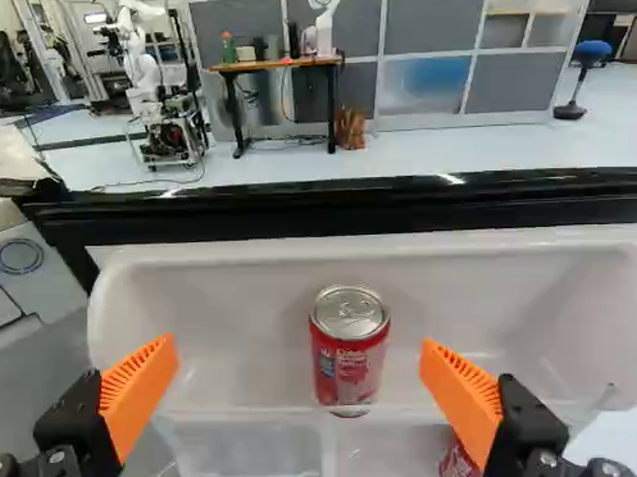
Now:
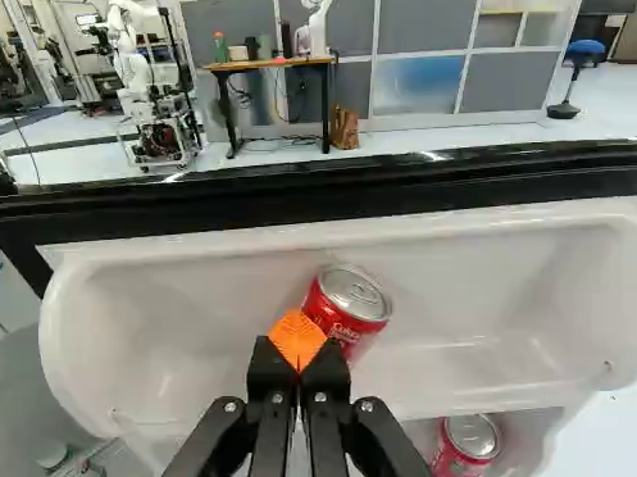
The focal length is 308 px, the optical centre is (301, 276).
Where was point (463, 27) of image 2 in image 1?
[470, 28]
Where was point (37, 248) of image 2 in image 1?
[87, 248]
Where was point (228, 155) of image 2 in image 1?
[235, 155]
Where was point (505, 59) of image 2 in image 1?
[512, 60]
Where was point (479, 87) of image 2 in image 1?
[486, 88]
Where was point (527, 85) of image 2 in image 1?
[533, 86]
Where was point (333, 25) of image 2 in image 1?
[340, 25]
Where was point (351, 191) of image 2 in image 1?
[367, 200]
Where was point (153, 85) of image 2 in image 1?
[161, 85]
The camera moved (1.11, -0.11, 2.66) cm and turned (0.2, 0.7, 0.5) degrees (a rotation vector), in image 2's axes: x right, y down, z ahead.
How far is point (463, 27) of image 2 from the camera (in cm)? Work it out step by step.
Same point in image 1: (470, 28)
Lens distortion: small
With the camera's turn undone = (470, 28) rotated by (-0.2, -0.7, -0.5) degrees = (463, 30)
Shift in y = 30 - 27 = 3 px, too small to triangulate
Depth ~ 250.5 cm
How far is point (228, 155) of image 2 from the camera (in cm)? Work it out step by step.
Same point in image 1: (235, 155)
Lens distortion: small
With the camera's turn undone = (235, 155) rotated by (-0.2, -0.7, -0.5) degrees = (230, 157)
Shift in x = 230 - 228 = 2 px, too small to triangulate
Depth ~ 272.4 cm
